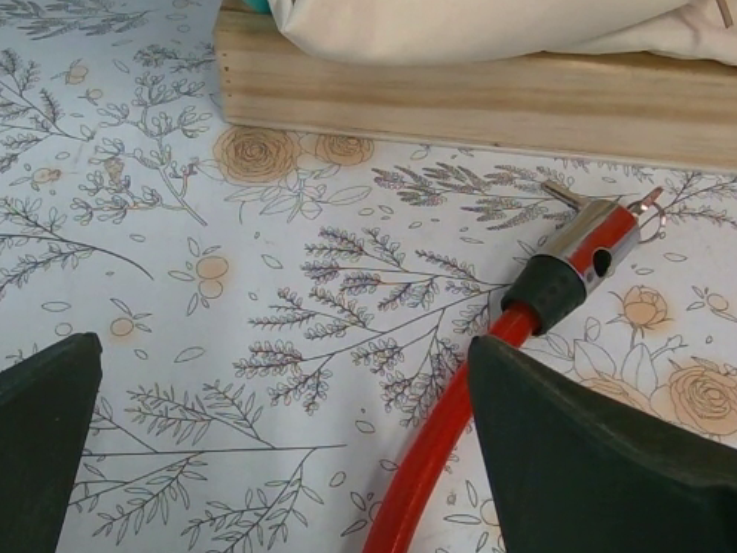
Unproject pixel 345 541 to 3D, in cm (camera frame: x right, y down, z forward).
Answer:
(-0.8, 8.3, 20.2)

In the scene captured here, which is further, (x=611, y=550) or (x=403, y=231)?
(x=403, y=231)

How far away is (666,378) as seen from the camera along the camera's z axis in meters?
0.25

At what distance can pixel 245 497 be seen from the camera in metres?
0.21

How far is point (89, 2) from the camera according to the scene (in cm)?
33.8

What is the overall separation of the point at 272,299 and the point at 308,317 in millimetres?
16

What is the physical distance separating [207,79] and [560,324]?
201 millimetres

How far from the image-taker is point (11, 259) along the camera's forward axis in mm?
245

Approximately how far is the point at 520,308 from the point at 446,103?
0.313ft

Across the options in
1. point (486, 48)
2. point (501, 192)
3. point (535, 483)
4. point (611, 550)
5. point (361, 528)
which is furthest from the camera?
point (501, 192)

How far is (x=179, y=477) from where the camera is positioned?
0.678 feet

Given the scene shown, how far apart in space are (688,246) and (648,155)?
0.147ft

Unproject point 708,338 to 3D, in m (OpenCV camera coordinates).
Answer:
(0.127, 0.023, 0.257)

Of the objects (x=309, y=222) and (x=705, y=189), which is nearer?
(x=309, y=222)

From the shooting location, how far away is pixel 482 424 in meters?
0.15

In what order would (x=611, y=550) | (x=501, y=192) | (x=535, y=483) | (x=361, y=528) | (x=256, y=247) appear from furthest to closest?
(x=501, y=192) → (x=256, y=247) → (x=361, y=528) → (x=535, y=483) → (x=611, y=550)

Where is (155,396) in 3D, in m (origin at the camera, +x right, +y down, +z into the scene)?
(-0.076, 0.043, 0.221)

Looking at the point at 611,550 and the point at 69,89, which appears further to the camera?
the point at 69,89

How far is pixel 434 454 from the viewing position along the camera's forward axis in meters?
0.21

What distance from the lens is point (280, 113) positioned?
287 millimetres

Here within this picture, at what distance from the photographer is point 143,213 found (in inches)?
10.38

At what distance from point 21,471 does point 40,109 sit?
0.24 metres

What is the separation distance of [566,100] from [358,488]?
17.6 centimetres
